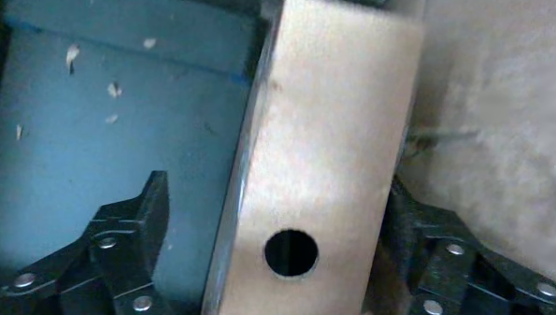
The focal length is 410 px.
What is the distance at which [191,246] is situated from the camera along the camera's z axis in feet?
0.961

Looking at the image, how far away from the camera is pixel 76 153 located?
0.901 feet

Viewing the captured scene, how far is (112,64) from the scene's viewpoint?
27.4 cm

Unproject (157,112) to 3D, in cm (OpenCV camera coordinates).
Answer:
(-8.5, -3.1, 28.1)

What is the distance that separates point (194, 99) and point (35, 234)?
0.483 ft

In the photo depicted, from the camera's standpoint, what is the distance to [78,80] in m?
0.272

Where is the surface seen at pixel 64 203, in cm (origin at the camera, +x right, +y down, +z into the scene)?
(-15.0, 3.2, 27.5)

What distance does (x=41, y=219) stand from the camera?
0.273 meters

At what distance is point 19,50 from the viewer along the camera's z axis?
265 millimetres

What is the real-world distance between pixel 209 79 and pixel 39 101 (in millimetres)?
118

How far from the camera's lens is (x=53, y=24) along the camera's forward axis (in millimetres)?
263

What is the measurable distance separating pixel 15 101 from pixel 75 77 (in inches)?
1.74

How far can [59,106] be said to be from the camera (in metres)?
0.271

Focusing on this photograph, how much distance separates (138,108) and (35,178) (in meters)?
0.087

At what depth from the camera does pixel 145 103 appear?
279mm

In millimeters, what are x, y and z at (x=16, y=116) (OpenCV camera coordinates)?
(-180, -28, 268)
